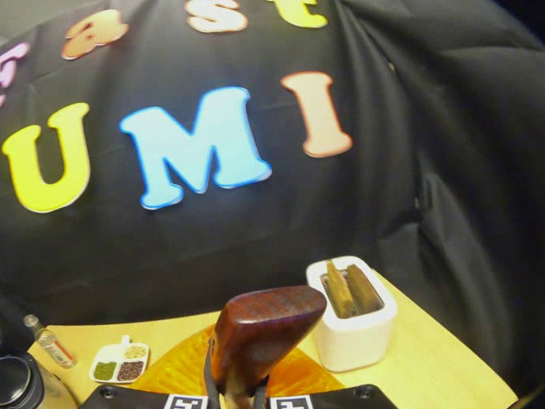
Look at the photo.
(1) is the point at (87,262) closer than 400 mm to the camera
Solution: No.
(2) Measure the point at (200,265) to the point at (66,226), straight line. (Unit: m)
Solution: Around 0.444 m.
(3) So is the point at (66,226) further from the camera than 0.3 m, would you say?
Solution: Yes.
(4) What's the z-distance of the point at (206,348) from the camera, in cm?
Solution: Around 9.7 cm.
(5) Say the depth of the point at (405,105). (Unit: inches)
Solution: Around 30.3 in.
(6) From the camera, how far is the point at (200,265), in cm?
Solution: Around 70.5 cm.
